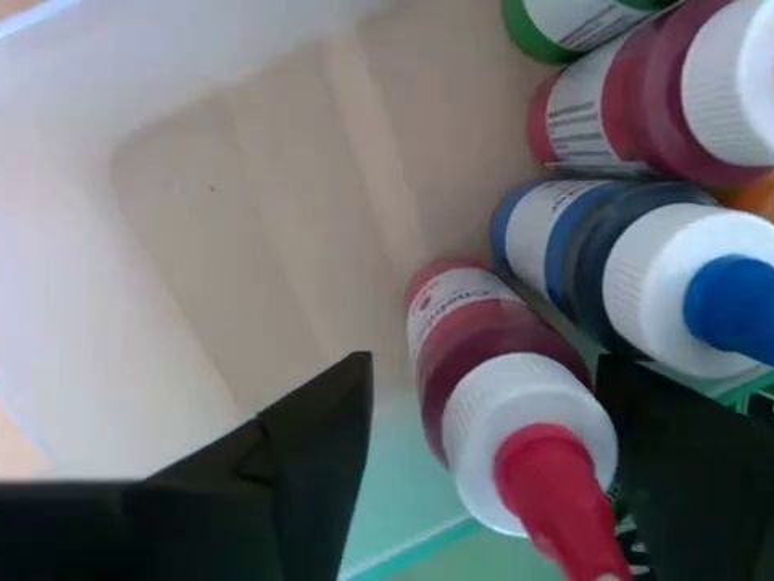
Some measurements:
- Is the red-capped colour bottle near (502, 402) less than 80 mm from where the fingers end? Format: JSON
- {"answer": true}
